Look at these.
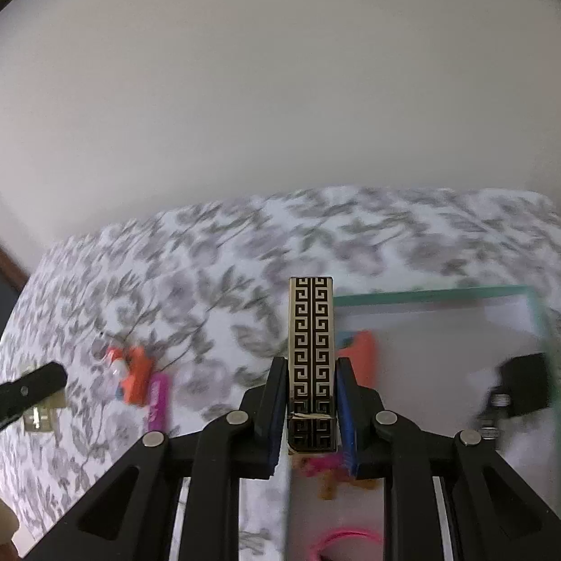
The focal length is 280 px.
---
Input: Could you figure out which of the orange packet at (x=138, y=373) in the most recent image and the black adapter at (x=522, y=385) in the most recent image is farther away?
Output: The orange packet
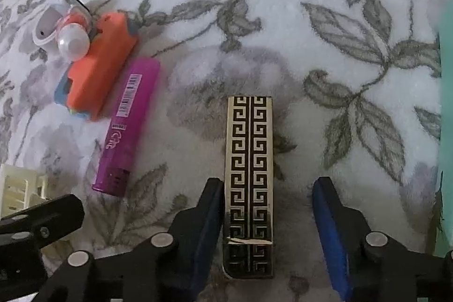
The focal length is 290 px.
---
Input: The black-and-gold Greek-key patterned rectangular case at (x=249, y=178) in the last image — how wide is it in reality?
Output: 1.9 centimetres
